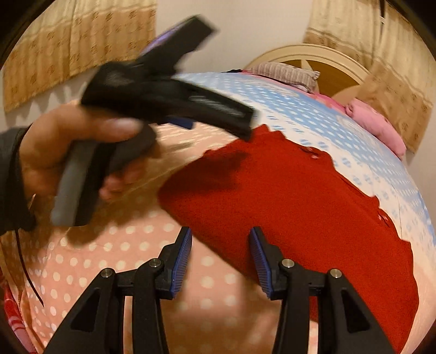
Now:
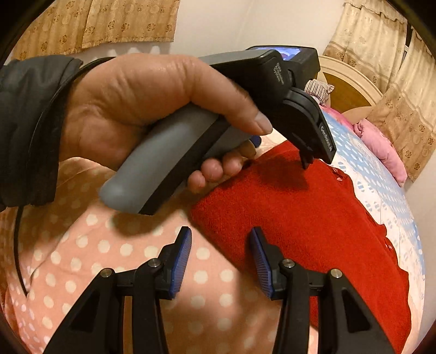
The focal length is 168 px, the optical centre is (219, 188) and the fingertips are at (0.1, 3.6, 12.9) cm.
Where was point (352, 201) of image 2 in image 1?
[333, 178]
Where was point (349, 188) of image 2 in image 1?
[328, 165]
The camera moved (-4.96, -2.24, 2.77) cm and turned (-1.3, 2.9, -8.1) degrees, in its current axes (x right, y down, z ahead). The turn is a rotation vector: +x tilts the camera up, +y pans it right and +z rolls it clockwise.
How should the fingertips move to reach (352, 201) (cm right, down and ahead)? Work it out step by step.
Match in image 1: (333, 178)
Lens distortion: too large to triangulate
Depth ~ 19.3 cm
Right of the camera ~ 20.0 cm
Down from the camera ~ 2.0 cm
Offset = (right, down, depth) - fingertips = (20.0, 2.0, 19.3) - (0.1, 3.6, 12.9) = (19.9, -1.6, 6.4) cm
Is that point where the fingertips would close? no
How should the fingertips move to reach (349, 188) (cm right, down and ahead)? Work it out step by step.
Match in image 1: (328, 165)
Lens distortion: too large to triangulate
Depth ~ 23.6 cm
Right of the camera ~ 23.4 cm
Down from the camera ~ 0.1 cm
Offset = (right, down, depth) - fingertips = (23.4, 0.1, 23.6) - (0.1, 3.6, 12.9) = (23.3, -3.5, 10.7) cm
Is that point where the fingertips would close? no
